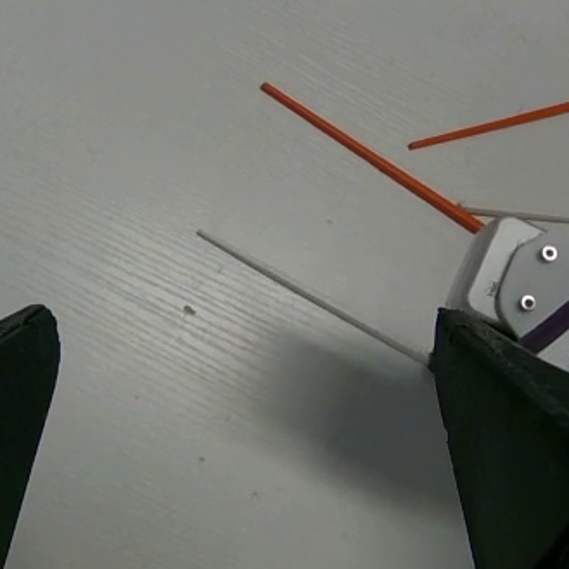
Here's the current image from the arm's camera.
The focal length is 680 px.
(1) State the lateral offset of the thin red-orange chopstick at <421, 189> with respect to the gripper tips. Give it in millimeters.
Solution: Right: 102 millimetres.
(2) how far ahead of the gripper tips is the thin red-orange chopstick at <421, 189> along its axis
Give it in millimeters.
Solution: ~221 millimetres.
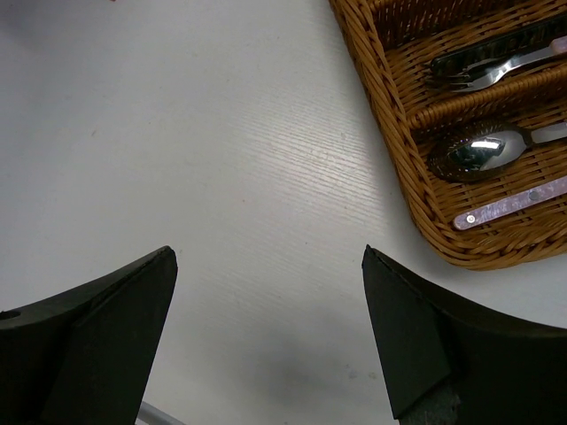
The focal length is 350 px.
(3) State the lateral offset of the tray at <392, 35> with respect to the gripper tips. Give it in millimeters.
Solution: Right: 91 millimetres.
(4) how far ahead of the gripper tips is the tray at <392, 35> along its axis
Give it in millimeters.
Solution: ~203 millimetres.
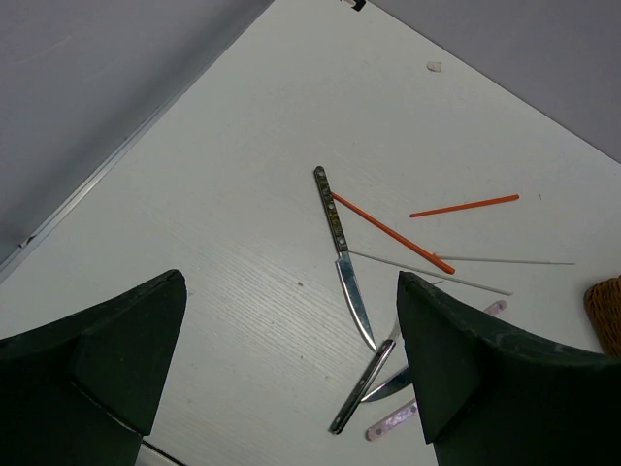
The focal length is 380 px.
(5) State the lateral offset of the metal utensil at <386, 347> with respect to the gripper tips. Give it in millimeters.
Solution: Right: 99 millimetres.
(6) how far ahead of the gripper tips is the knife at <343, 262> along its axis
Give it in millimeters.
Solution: ~183 millimetres.
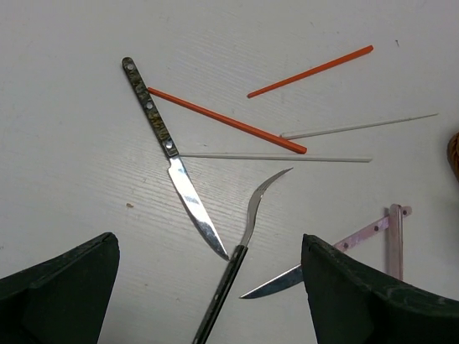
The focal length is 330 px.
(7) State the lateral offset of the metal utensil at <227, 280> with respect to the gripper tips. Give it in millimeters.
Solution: Right: 12 millimetres.
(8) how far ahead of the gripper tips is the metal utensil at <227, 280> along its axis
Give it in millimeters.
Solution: ~69 millimetres.
